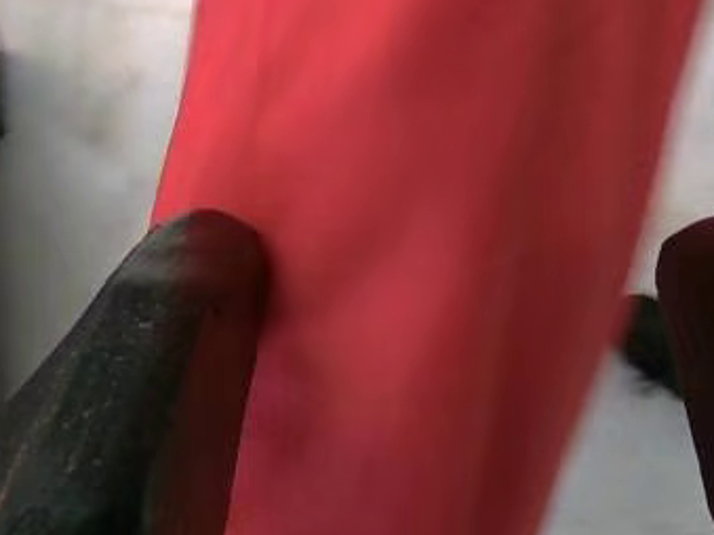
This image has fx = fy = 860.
Measured point to point, the surface at 26,133 and the red fabric near 458,114 are 0.893 m apart.
The camera sees the surface at 310,64 at a depth of 0.086 m.
The surface at 426,380 lies at a distance from the surface at 289,125 of about 0.030 m.
The camera's distance to the surface at 260,298 comes out to 0.090 m.
Depth comparison of the surface at 26,133 and the red fabric near 458,114: the farther is the surface at 26,133.
From the lens, the surface at 15,173 is about 0.882 m away.
